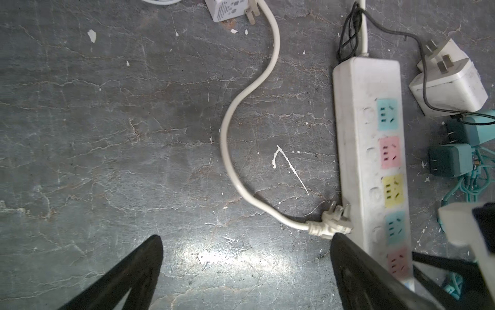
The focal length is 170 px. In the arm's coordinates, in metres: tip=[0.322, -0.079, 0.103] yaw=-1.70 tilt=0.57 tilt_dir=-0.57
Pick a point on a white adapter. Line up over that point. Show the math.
White adapter: pixel (450, 85)
Going straight down, the gripper lands at: (222, 202)
Gap right in the image ≈ 0.280 m
Gap up in the image ≈ 0.125 m
Image right, in the arm's axes = (cos(yaw), sin(yaw)) = (cos(-1.70), sin(-1.70)) = (-0.129, -0.992)
Image up, in the arm's axes = (-sin(yaw), cos(yaw)) = (0.992, -0.129)
Move = gap right × image right + gap up × image up = 0.280 × (-0.129, -0.992) + 0.125 × (0.992, -0.129) = (0.088, -0.294) m
New position = tip + move = (0.322, -0.079) + (0.088, -0.294) = (0.410, -0.373) m
Length of the move = √(0.088² + (-0.294)²) = 0.307 m
Already lined up (within 0.02 m)? 0.307 ≥ 0.02, so no
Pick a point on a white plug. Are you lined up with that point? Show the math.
White plug: pixel (331, 225)
Going straight down, the gripper lands at: (222, 202)
Gap right in the image ≈ 0.129 m
Gap up in the image ≈ -0.034 m
Image right, in the arm's axes = (cos(yaw), sin(yaw)) = (cos(-1.70), sin(-1.70)) = (-0.129, -0.992)
Image up, in the arm's axes = (-sin(yaw), cos(yaw)) = (0.992, -0.129)
Move = gap right × image right + gap up × image up = 0.129 × (-0.129, -0.992) + (-0.034) × (0.992, -0.129) = (-0.050, -0.124) m
New position = tip + move = (0.322, -0.079) + (-0.050, -0.124) = (0.272, -0.203) m
Length of the move = √((-0.050)² + (-0.124)²) = 0.134 m
Lined up (within 0.02 m)? 0.134 ≥ 0.02, so no
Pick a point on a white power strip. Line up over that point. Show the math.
White power strip: pixel (358, 134)
Going straight down, the gripper lands at: (222, 202)
Gap right in the image ≈ 0.145 m
Gap up in the image ≈ 0.066 m
Image right, in the arm's axes = (cos(yaw), sin(yaw)) = (cos(-1.70), sin(-1.70)) = (-0.129, -0.992)
Image up, in the arm's axes = (-sin(yaw), cos(yaw)) = (0.992, -0.129)
Move = gap right × image right + gap up × image up = 0.145 × (-0.129, -0.992) + 0.066 × (0.992, -0.129) = (0.047, -0.152) m
New position = tip + move = (0.322, -0.079) + (0.047, -0.152) = (0.369, -0.231) m
Length of the move = √(0.047² + (-0.152)²) = 0.159 m
Already lined up (within 0.02 m)? 0.159 ≥ 0.02, so no
